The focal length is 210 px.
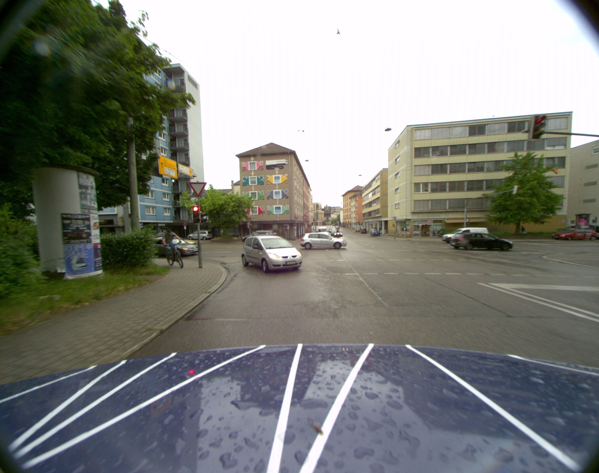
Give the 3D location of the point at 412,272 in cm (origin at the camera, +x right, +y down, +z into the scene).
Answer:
(452, 135, 852)

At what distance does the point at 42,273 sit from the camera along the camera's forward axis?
5489mm

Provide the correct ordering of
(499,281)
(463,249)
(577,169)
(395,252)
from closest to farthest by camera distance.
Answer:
(499,281) < (395,252) < (463,249) < (577,169)

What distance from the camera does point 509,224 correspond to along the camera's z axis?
35.2 meters

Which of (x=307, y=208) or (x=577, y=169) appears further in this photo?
(x=307, y=208)

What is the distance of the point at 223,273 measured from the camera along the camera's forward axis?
9.66 meters

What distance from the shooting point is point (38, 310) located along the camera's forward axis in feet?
13.3

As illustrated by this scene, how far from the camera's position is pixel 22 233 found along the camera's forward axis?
1077 cm

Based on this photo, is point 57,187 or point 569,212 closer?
point 57,187

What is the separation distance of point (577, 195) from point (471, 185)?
63.5 ft

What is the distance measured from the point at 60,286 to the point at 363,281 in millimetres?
8577

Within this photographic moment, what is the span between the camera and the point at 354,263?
1112 centimetres

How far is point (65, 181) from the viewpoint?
5652 mm

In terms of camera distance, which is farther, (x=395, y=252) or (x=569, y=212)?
(x=569, y=212)

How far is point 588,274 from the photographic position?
796 cm

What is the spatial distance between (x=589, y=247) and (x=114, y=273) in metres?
34.1

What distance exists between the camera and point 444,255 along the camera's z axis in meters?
14.4

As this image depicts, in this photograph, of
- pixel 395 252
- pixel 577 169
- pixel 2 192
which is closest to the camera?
pixel 2 192

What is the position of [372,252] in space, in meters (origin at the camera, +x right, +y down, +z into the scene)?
(5.42, 1.04, 15.81)

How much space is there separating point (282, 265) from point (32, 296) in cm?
628

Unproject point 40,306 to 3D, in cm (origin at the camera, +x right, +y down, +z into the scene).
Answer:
(-519, 135, 420)

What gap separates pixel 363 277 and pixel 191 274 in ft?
23.7

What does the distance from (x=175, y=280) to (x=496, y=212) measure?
42909 millimetres
